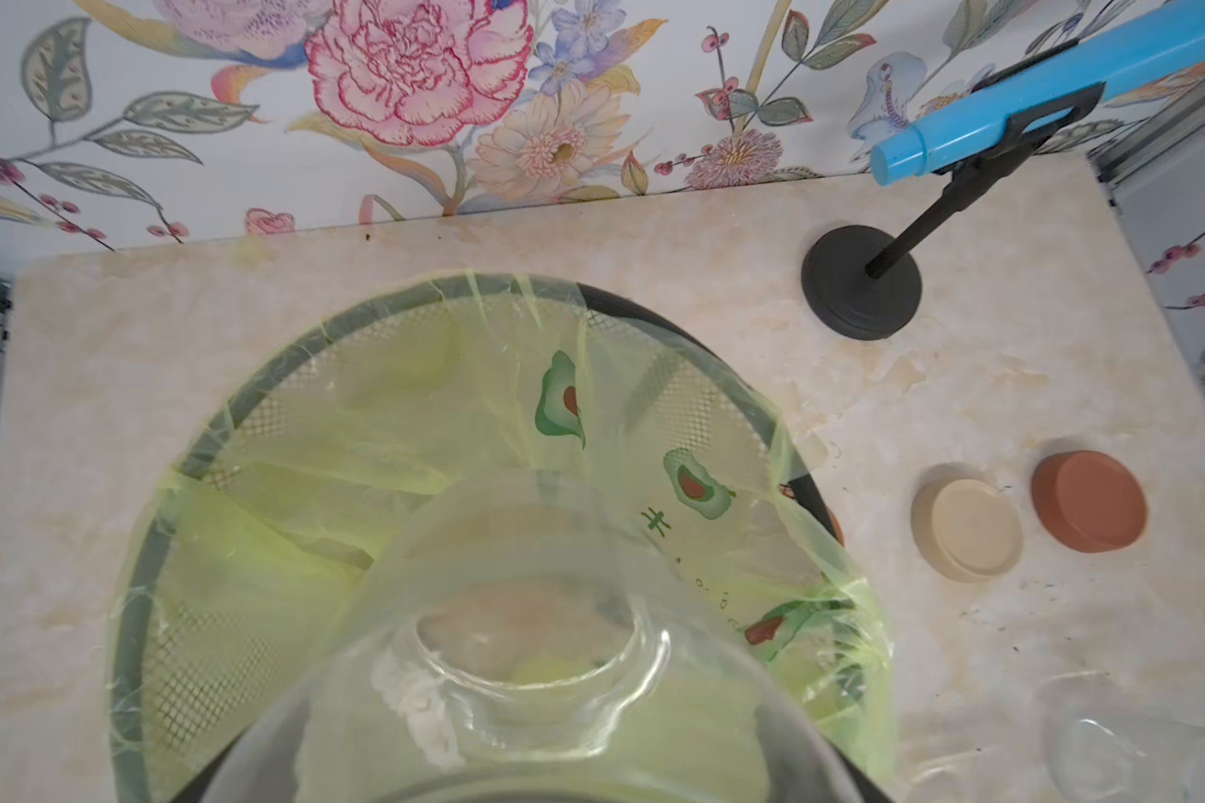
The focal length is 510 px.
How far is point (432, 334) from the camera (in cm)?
19.4
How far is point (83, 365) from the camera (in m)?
0.45
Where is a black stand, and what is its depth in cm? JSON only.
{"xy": [861, 273], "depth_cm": 48.5}
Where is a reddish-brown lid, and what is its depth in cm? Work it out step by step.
Position in the image: (1089, 498)
Edges: (1089, 451), (1089, 552)
Size in pixels = 552 - 451 = 101 px
Actual size ≈ 8.3 cm
Distance = focal length · actual size / size in pixels = 510 · 8.3 / 101 = 41.9 cm
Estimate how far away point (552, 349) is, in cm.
19.6
